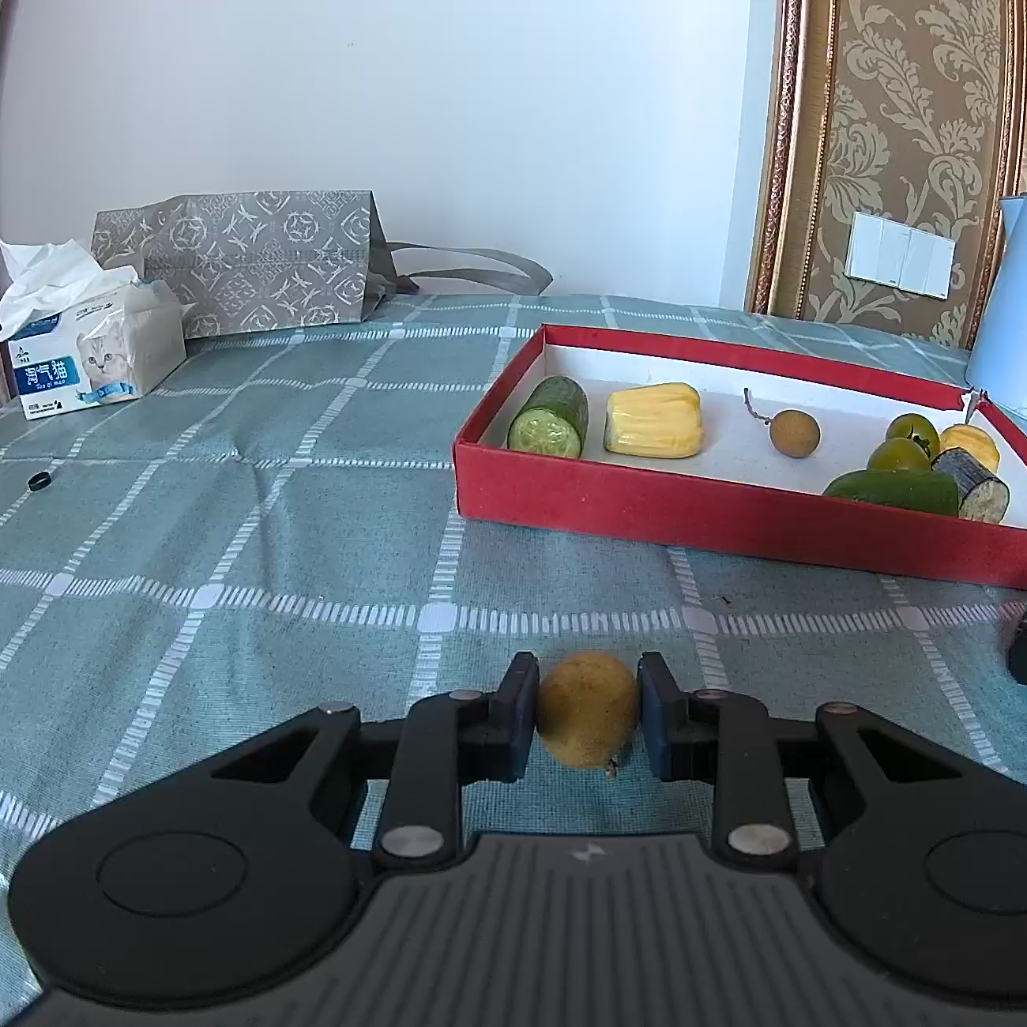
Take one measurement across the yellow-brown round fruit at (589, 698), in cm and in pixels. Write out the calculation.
Physical size: about 2.8 cm
Edge pixels: (575, 769), (599, 651)
Apparent size = sqrt((599 - 575)^2 + (769 - 651)^2) = 120 px
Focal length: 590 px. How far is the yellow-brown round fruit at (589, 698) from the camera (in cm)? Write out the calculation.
Distance = focal length * physical size / apparent size = 590 * 2.8 / 120 = 13.8 cm
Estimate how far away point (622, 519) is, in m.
0.227
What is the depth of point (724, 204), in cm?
69.4
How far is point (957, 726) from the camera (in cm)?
16.2
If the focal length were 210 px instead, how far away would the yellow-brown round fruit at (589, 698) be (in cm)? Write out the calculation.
Distance = focal length * physical size / apparent size = 210 * 2.8 / 120 = 4.9 cm
